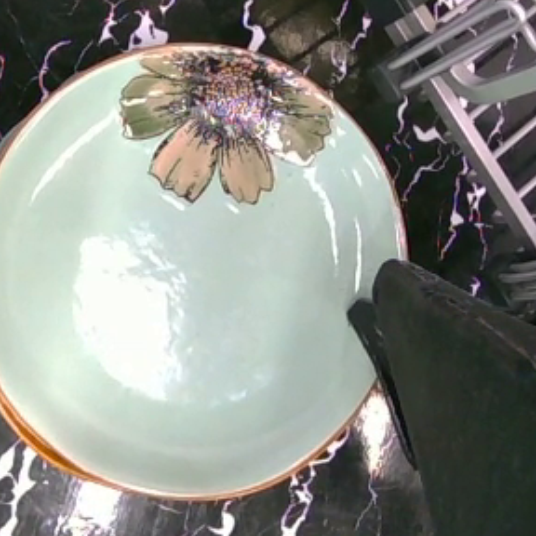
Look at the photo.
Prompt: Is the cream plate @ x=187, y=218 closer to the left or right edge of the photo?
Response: left

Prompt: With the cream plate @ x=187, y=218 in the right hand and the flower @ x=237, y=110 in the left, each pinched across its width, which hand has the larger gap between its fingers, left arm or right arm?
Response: right arm

